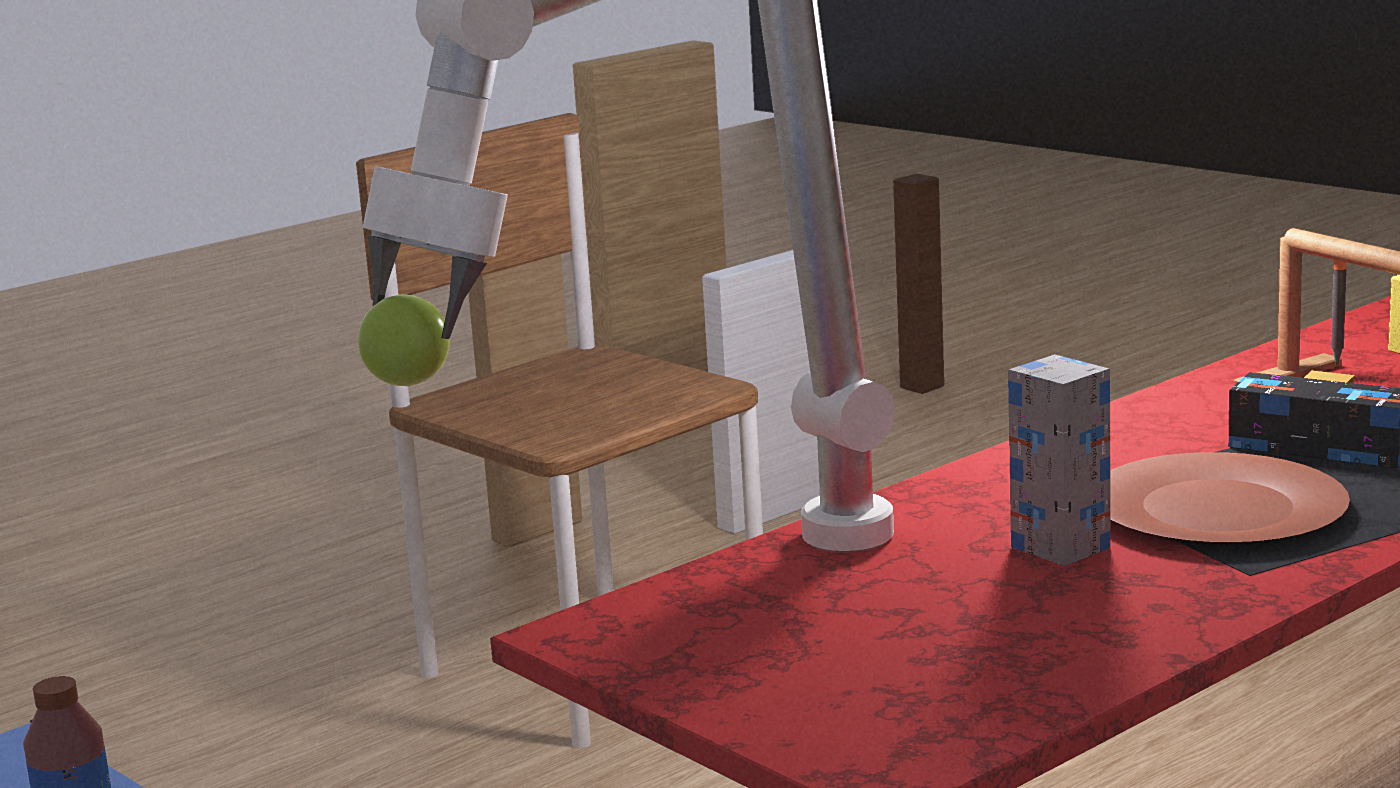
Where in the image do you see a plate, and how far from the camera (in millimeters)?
[1224,497], 2352 millimeters

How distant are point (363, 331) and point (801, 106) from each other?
498mm

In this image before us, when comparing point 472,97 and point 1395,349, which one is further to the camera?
point 1395,349

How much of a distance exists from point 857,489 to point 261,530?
2.190 metres

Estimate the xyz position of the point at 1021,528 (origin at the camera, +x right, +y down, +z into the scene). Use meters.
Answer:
(0.330, 0.138, 2.247)

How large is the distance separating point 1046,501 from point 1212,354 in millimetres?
2835

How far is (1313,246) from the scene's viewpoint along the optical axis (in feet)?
8.673

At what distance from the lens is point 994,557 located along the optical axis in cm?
224.4

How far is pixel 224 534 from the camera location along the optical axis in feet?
13.796

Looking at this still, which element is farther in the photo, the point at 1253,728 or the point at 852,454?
the point at 1253,728

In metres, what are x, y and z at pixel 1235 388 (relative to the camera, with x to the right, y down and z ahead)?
(0.610, -0.006, 2.492)

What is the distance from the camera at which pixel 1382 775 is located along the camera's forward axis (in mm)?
3035

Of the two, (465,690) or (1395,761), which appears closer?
(1395,761)

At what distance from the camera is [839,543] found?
89.50 inches

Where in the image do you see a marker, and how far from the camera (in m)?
(1338,309), 2.649 m

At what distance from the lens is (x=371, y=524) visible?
420.9cm

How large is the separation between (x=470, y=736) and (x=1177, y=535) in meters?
1.422

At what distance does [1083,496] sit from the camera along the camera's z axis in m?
2.205

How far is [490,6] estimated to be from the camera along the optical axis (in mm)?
1892
